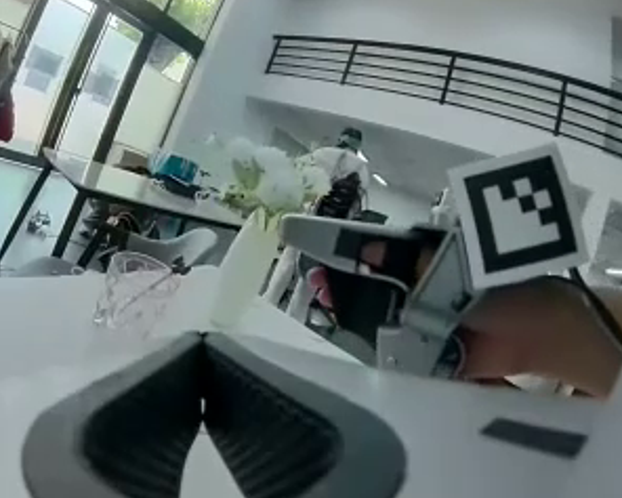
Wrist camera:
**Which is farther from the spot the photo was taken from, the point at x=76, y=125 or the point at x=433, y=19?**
point at x=433, y=19

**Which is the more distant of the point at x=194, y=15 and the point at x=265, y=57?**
point at x=265, y=57

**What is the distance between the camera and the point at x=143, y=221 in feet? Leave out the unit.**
6.5

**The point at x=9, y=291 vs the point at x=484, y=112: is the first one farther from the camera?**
no

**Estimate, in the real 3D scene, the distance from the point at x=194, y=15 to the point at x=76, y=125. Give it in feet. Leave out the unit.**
8.2

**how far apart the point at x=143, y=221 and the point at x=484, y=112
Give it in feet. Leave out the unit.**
13.6

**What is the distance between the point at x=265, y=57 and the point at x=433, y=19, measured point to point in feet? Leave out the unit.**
9.3

